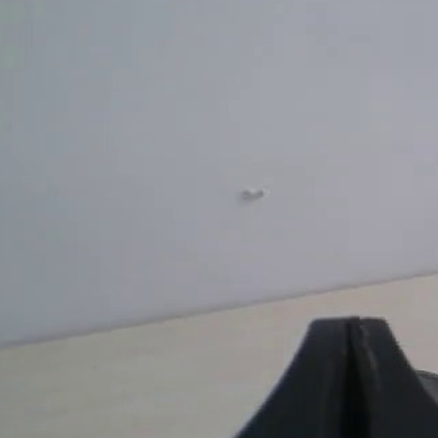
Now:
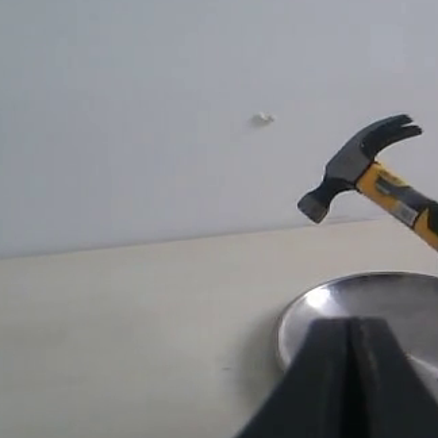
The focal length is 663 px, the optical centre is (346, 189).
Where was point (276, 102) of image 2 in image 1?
[270, 177]
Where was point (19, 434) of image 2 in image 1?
out of view
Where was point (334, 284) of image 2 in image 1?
hidden
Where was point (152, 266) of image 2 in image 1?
[144, 354]
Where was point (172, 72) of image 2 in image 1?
[161, 154]
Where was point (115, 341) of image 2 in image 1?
out of view
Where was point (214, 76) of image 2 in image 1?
[205, 156]
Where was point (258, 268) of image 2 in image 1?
[254, 353]
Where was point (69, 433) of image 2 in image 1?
out of view
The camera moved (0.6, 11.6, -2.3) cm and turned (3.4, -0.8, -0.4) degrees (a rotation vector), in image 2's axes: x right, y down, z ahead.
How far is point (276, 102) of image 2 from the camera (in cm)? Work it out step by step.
Same point in image 1: (270, 177)
Lens distortion: small
With the camera's turn undone = (270, 177) rotated by (-3.4, 0.8, 0.4) degrees = (279, 216)
Parallax in y = 216 - 102 = 114 px
Pixels from centre = 216 - 189 = 27 px
Depth = (focal length * move down - pixels from centre * move ahead) / parallax = (663 * 11.6 - 27 * (-2.3)) / 114 = (7690.8 - (-62.1)) / 114 = 7752.9 / 114 = 68.0 cm
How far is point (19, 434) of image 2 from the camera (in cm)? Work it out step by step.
Same point in image 1: out of view, so can't triangulate
Depth ≈ 42.4 cm
